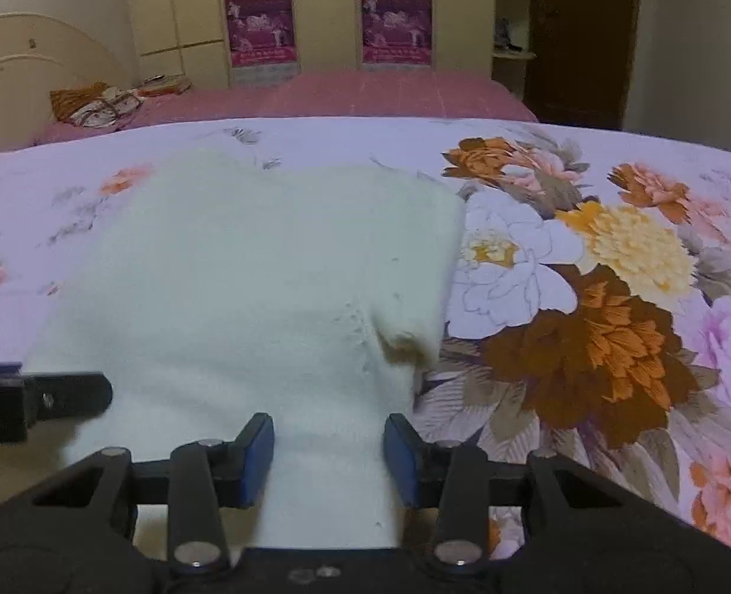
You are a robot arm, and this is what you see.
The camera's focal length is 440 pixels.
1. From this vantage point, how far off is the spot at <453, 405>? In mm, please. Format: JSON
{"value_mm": 183}
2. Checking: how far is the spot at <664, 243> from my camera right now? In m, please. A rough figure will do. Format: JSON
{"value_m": 0.28}
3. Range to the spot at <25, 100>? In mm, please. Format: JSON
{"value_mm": 1274}
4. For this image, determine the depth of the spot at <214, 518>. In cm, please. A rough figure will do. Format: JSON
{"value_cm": 6}
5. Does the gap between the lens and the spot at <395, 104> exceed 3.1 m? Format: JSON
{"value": false}
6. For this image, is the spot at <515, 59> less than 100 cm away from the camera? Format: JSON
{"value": false}
